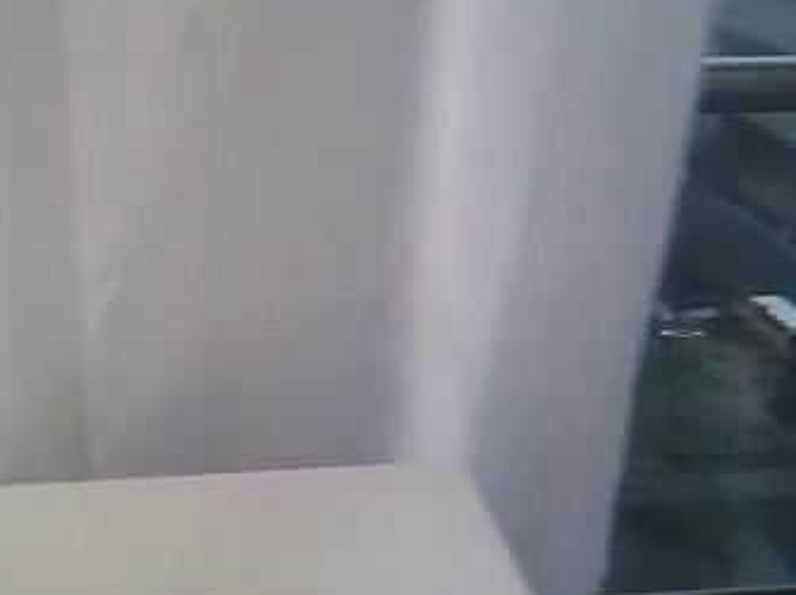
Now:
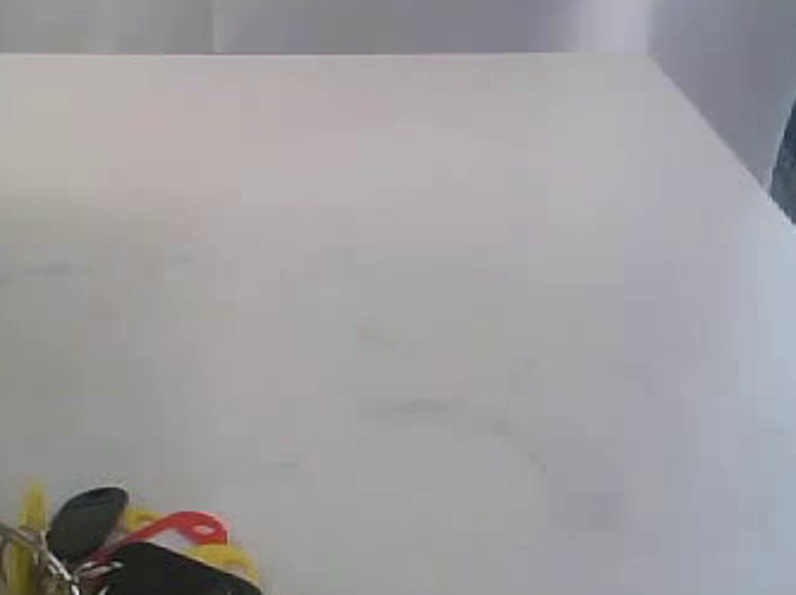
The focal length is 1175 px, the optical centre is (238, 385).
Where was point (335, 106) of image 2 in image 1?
[197, 541]
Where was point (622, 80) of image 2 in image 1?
[443, 497]
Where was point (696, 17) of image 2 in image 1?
[505, 422]
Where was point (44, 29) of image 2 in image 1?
out of view
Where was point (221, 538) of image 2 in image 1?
out of view
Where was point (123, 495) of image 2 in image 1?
out of view
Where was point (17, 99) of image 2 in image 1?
out of view
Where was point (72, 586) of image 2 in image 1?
out of view
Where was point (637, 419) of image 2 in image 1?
out of view
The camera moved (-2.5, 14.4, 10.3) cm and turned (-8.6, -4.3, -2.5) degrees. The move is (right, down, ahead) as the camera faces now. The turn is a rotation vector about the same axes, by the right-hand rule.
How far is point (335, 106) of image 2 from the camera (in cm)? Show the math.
Match in image 1: (197, 541)
Lens distortion: small
With the camera's turn undone = (197, 541) rotated by (8.6, 4.3, 2.5) degrees = (282, 364)
Disparity in y = 364 - 106 = 258 px
Pixels from centre = 364 - 385 = -21 px
Depth = (focal length * move down - pixels from centre * move ahead) / disparity = (1175 * 14.4 - (-21) * 10.3) / 258 = (16920 - (-216.3)) / 258 = 17136.3 / 258 = 66.4 cm
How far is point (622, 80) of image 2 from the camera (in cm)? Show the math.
Match in image 1: (443, 497)
Lens distortion: small
With the camera's turn undone = (443, 497) rotated by (8.6, 4.3, 2.5) degrees = (533, 331)
Disparity in y = 331 - 80 = 251 px
Pixels from centre = 331 - 385 = -54 px
Depth = (focal length * move down - pixels from centre * move ahead) / disparity = (1175 * 14.4 - (-54) * 10.3) / 251 = (16920 - (-556.2)) / 251 = 17476.2 / 251 = 69.6 cm
